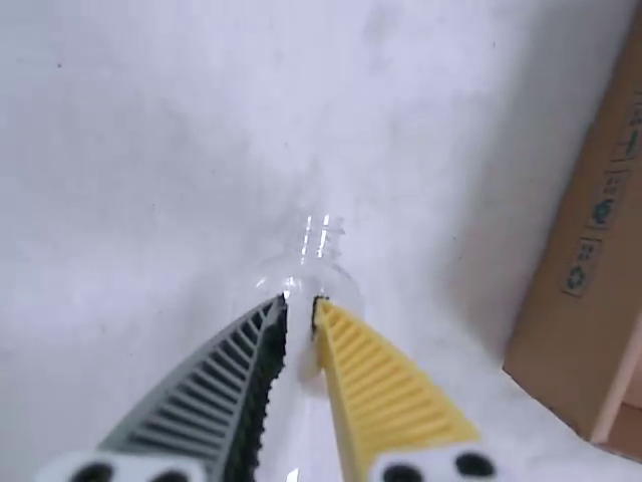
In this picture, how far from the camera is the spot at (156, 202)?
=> Approximately 15.2cm
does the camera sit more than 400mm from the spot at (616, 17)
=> No
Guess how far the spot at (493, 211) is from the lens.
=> Approximately 16.0cm
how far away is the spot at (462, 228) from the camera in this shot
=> Approximately 16.0cm
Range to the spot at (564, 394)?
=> Approximately 13.0cm
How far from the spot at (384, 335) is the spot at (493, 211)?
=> Approximately 5.8cm
